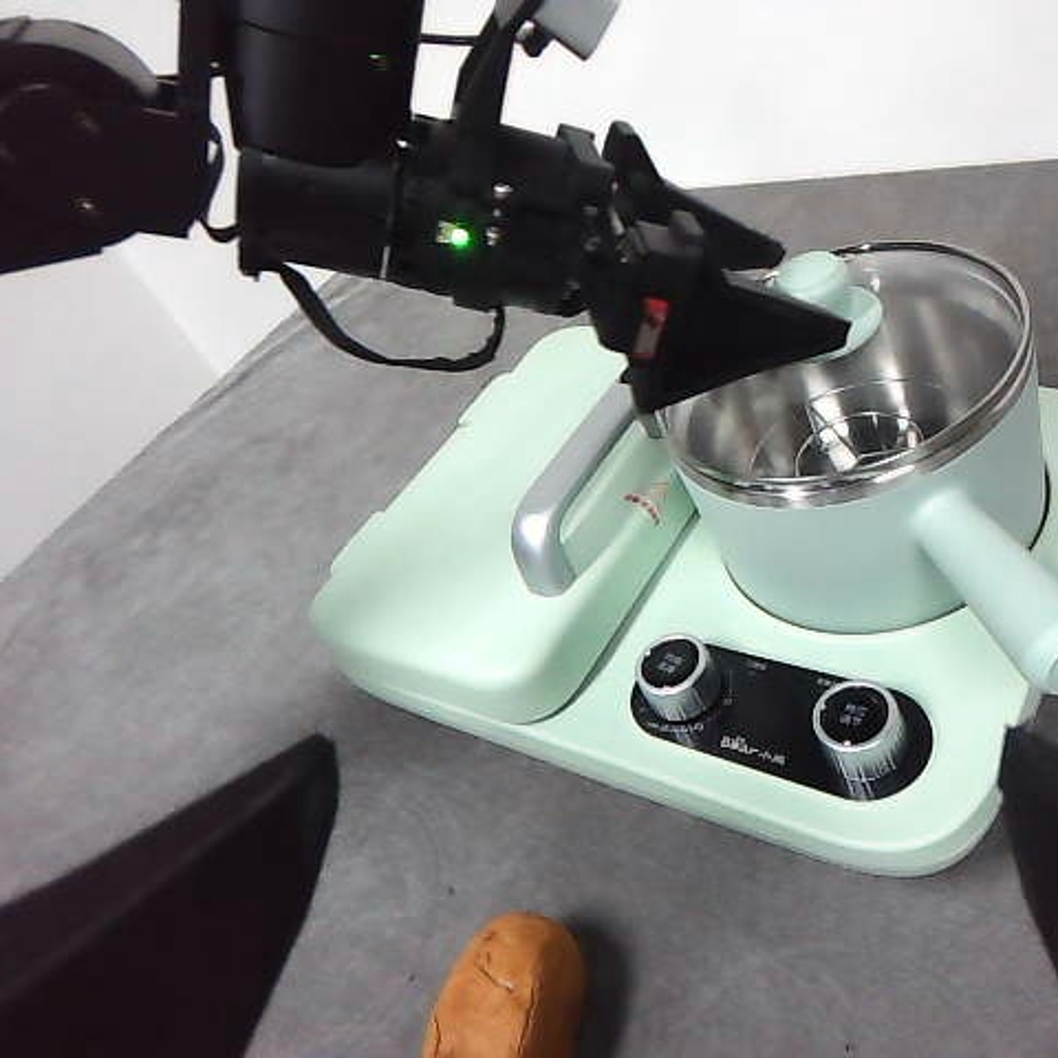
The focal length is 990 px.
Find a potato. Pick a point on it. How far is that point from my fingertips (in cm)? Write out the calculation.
Where the fingertips would meet: pixel (675, 764), depth ≈ 12.3 cm
Potato: pixel (508, 995), depth ≈ 37.3 cm
Ahead = object depth - fingertip depth = 37.3 - 12.3 = 25.0 cm
Right of the fingertips ≈ -6.1 cm
Down from the fingertips ≈ 14.6 cm
Total distance = √(ahead² + right² + down²) = √(25.0² + (-6.1)² + 14.6²) = 29.6 cm
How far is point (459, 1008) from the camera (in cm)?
37.4
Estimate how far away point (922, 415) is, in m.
0.443
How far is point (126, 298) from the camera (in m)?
1.490
